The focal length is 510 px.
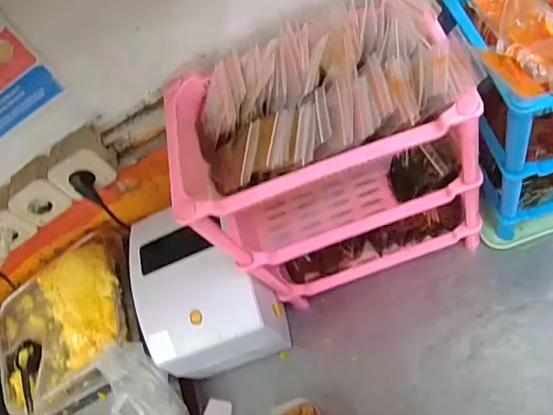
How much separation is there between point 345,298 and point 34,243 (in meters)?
0.589

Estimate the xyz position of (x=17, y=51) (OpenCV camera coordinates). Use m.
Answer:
(-0.312, -0.192, 0.525)

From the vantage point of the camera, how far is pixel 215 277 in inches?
25.62

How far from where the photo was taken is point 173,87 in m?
0.583

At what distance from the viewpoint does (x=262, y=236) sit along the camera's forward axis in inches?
26.34

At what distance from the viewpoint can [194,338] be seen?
2.119 ft

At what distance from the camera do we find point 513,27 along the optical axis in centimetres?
45.1

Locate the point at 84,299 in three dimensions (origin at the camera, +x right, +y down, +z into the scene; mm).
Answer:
(-307, 126, 753)

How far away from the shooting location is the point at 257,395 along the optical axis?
2.395 feet

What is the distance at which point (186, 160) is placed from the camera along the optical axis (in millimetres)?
540

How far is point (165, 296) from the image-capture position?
26.27 inches

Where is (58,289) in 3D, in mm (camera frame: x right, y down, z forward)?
(-359, 112, 767)

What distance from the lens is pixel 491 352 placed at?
25.04 inches
